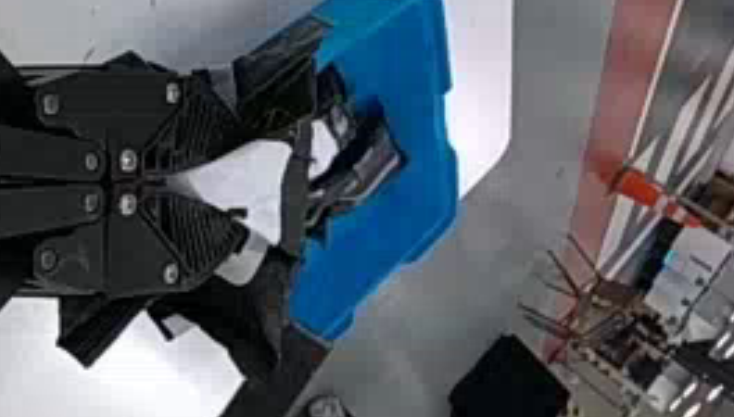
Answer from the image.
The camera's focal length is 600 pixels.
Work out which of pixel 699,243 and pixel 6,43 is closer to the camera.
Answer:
Pixel 6,43.
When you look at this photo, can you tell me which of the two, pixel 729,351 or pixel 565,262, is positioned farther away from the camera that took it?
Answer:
Pixel 729,351.
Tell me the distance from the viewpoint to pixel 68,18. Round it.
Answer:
About 0.33 meters.
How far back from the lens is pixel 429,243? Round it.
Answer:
About 0.64 meters.
